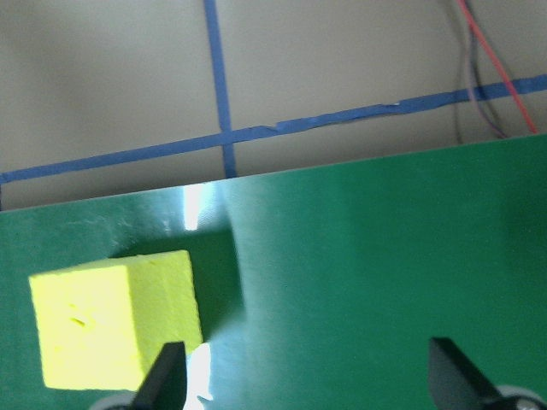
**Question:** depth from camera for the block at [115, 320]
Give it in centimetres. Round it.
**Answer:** 20 cm.

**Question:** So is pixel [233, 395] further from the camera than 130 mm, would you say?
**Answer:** Yes.

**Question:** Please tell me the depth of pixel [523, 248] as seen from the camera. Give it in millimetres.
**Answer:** 196 mm.

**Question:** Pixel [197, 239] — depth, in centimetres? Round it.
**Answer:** 24 cm.

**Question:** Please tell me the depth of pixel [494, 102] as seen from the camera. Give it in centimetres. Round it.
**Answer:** 25 cm.

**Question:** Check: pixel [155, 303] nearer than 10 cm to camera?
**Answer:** No.

